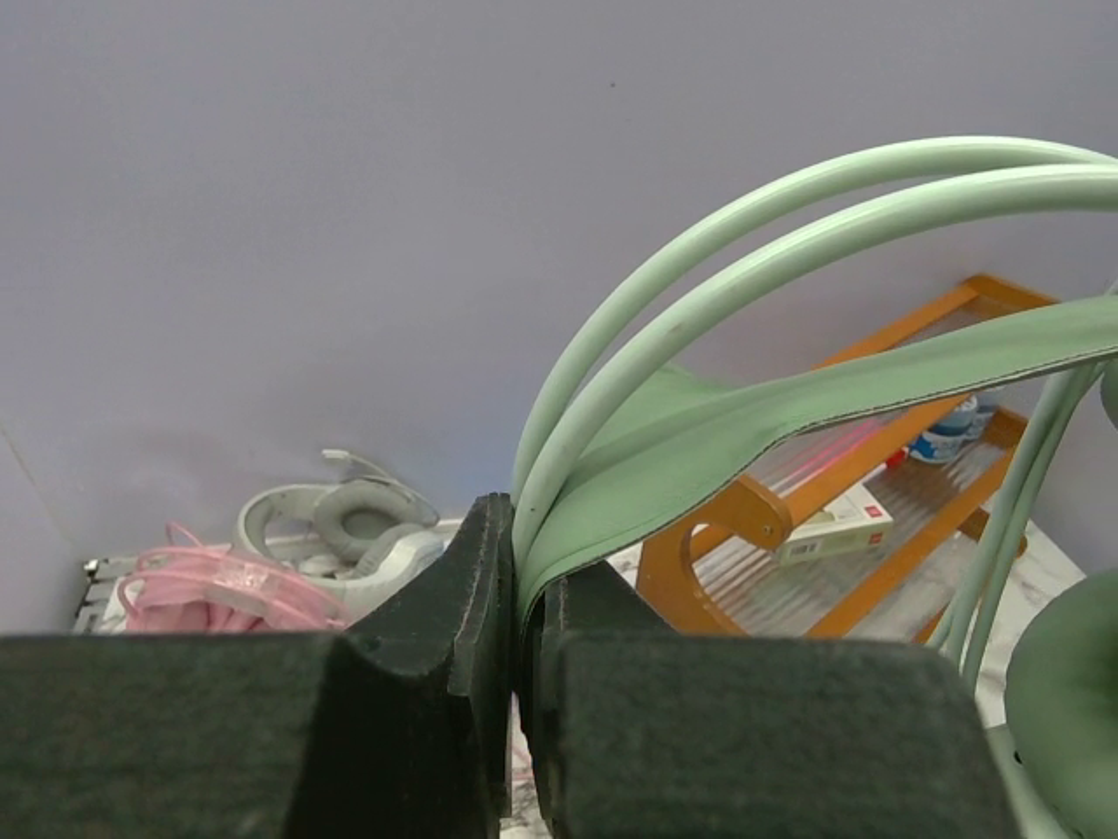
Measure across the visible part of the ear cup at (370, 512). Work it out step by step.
Actual size ≈ 10.4 cm
Endpoints: (321, 537), (407, 494)
Size in the image = sqrt((407 - 321)^2 + (537 - 494)^2) = 96 px
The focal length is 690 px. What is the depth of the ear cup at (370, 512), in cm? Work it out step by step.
Distance from the camera = focal length * actual size / size in the image = 690 * 10.4 / 96 = 74.8 cm
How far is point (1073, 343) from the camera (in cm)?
9.3
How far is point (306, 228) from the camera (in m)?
0.57
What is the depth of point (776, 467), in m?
0.51
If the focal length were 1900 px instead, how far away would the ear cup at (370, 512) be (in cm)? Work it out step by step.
Distance from the camera = focal length * actual size / size in the image = 1900 * 10.4 / 96 = 205.8 cm
